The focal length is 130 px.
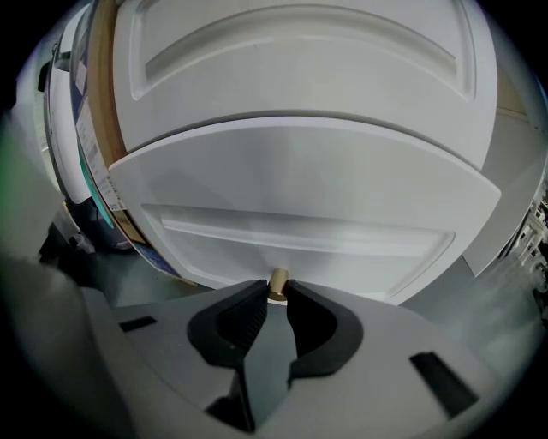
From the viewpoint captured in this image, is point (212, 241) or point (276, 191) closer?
point (276, 191)

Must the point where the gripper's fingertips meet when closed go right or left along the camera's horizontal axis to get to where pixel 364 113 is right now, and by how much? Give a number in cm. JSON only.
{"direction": "right", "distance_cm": 5.5}

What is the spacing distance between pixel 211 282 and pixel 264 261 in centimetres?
9.8

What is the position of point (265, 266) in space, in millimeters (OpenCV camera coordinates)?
(-11, 45, 118)

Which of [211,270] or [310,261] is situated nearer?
[310,261]

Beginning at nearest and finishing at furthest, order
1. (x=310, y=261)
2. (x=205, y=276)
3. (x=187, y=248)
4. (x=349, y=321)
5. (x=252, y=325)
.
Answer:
(x=349, y=321), (x=252, y=325), (x=310, y=261), (x=187, y=248), (x=205, y=276)

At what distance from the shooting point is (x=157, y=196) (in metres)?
0.098

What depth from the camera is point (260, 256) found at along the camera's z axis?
11.3 centimetres

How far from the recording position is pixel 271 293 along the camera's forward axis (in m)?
0.105

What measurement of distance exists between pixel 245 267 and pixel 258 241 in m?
0.039

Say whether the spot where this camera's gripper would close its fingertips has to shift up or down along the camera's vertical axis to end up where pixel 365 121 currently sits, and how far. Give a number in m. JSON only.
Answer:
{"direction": "up", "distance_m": 0.107}

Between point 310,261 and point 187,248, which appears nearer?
point 310,261

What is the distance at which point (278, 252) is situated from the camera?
108mm

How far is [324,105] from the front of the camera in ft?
0.180

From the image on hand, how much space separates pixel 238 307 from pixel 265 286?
32mm

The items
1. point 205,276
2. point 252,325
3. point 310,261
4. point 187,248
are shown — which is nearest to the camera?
point 252,325

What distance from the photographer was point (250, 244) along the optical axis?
0.108 metres

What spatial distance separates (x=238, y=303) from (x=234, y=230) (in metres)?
0.056

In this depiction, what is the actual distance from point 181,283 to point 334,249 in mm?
357

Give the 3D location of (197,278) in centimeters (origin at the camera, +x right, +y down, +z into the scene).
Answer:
(-11.3, 8.4, 15.7)

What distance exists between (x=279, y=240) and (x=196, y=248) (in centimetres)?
9.4

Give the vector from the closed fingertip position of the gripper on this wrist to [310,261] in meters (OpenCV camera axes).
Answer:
(0.036, -0.015, 0.002)

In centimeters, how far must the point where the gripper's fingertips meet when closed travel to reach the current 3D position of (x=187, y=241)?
9.5

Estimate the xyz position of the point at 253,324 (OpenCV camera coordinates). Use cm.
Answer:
(-1.8, 8.2, 8.3)

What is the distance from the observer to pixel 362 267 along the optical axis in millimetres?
105

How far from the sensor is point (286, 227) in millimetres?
99

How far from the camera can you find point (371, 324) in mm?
42
